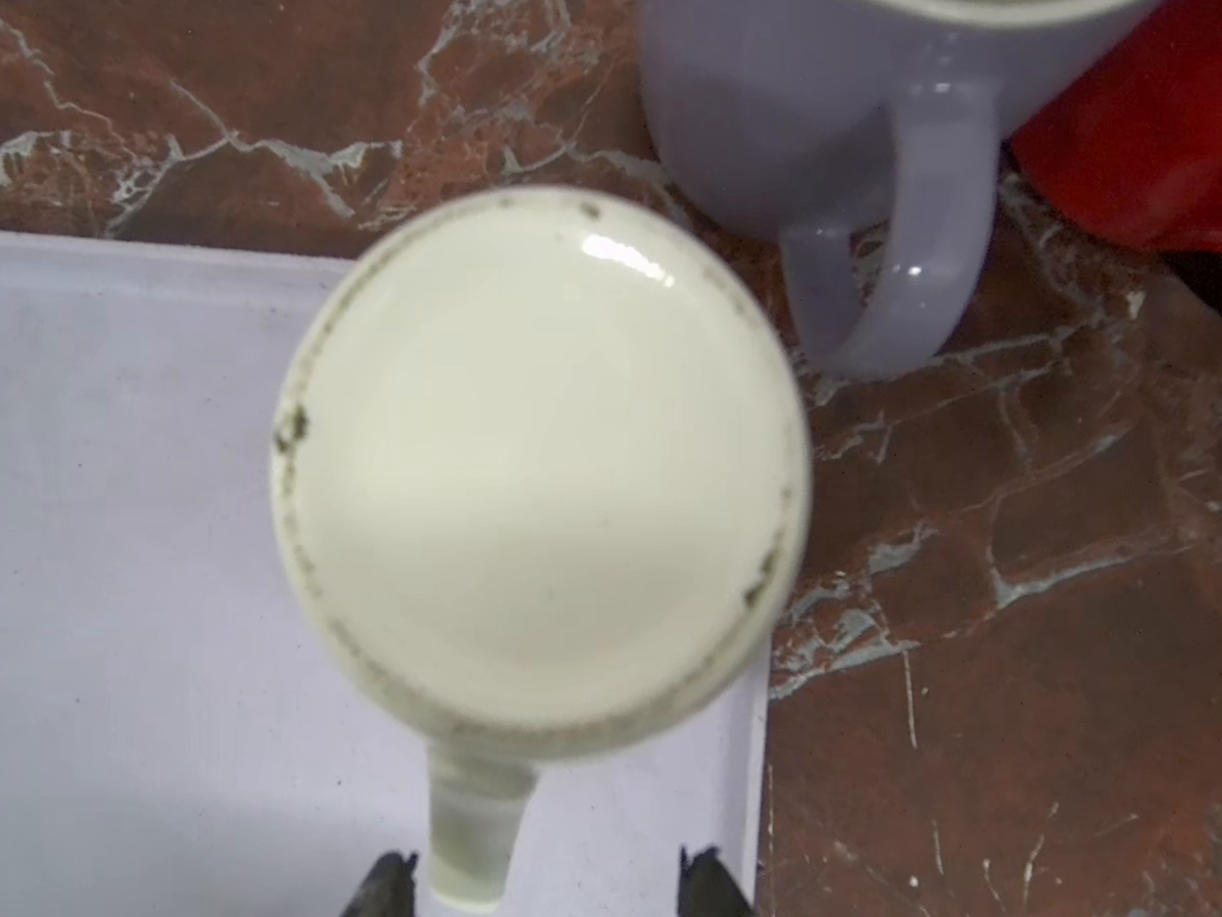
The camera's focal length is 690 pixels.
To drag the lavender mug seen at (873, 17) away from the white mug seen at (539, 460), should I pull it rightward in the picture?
yes
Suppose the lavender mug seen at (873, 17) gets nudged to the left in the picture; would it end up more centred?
yes
